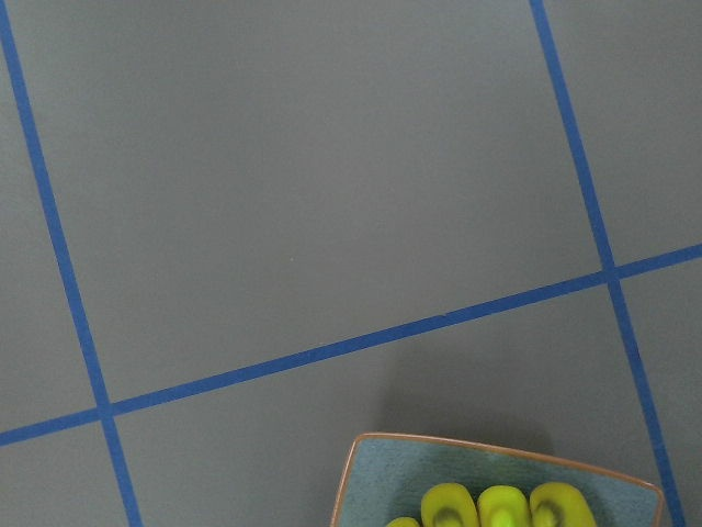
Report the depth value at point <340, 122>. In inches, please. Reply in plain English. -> The z-distance from the camera to point <340, 122> is 15.5 in.
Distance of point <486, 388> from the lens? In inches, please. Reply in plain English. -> Seen from the camera, point <486, 388> lies at a depth of 15.5 in.
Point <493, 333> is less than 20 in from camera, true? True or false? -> true
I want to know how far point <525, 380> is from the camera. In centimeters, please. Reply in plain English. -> Measured from the camera, point <525, 380> is 39.3 cm away.
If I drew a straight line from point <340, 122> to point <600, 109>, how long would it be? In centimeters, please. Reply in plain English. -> The straight-line distance between point <340, 122> and point <600, 109> is 20.2 cm.
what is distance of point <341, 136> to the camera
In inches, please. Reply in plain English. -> Point <341, 136> is at a depth of 15.5 in.
